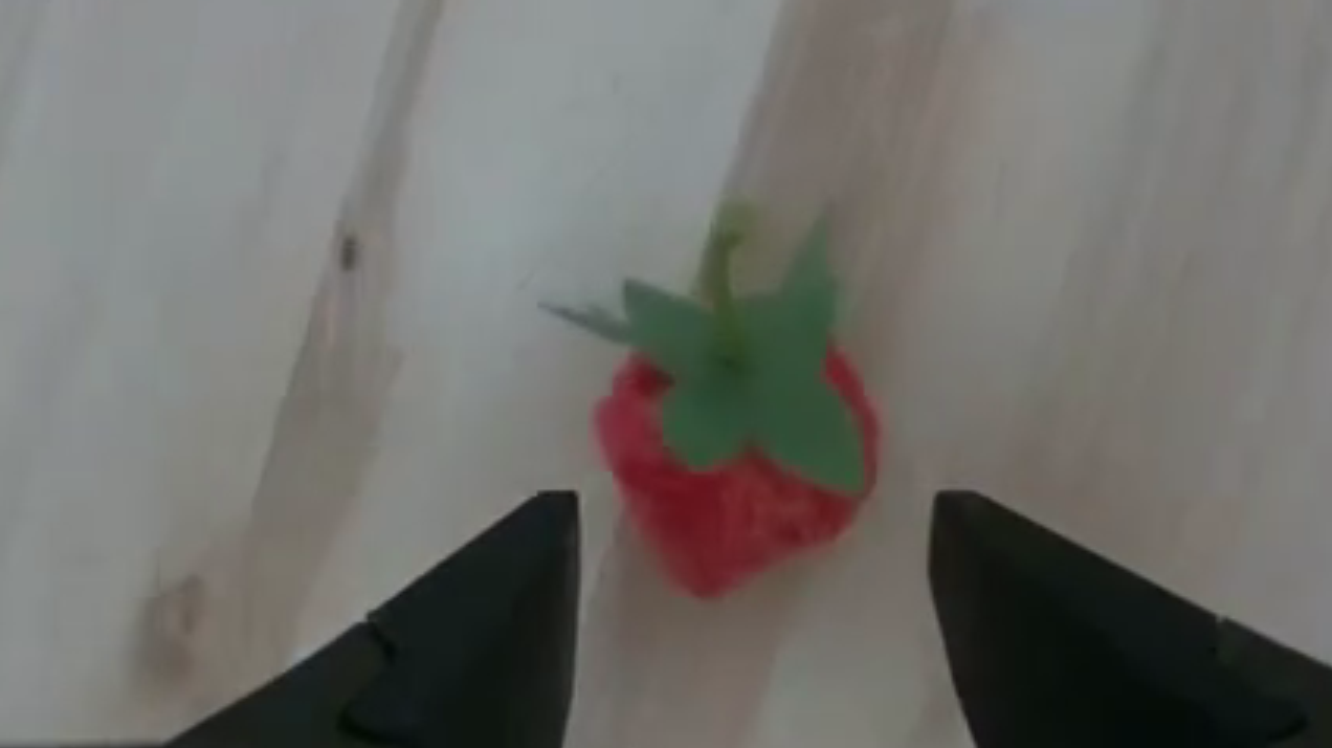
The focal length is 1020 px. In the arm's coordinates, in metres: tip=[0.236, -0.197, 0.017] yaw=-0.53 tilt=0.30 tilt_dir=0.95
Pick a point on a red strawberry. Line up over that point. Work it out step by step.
Red strawberry: pixel (727, 438)
Going straight down, the gripper lands at: (747, 512)
Gap right in the image ~ -0.002 m
Gap up in the image ~ 0.009 m
Image right, in the arm's axes = (cos(yaw), sin(yaw)) = (cos(-0.53), sin(-0.53)) = (0.863, -0.506)
Image up, in the arm's axes = (-sin(yaw), cos(yaw)) = (0.506, 0.863)
Move = gap right * image right + gap up * image up = -0.002 * (0.863, -0.506) + 0.009 * (0.506, 0.863) = (0.003, 0.009) m
New position = tip + move = (0.236, -0.197) + (0.003, 0.009) = (0.239, -0.188) m
Distance to move = sqrt(0.003**2 + 0.009**2) = 0.009 m
Lined up already (within 0.02 m)? 0.009 < 0.02, so yes
